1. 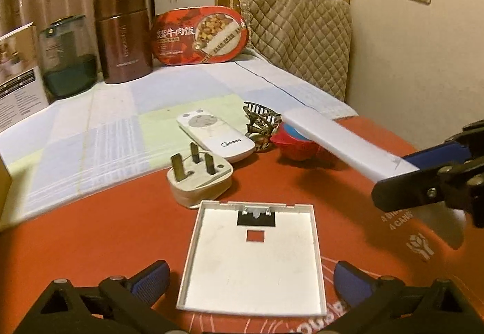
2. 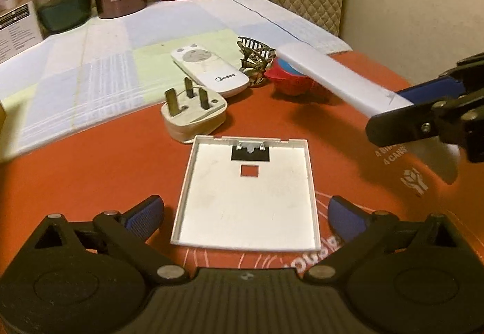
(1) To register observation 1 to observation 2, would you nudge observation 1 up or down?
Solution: up
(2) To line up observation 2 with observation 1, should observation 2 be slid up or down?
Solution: down
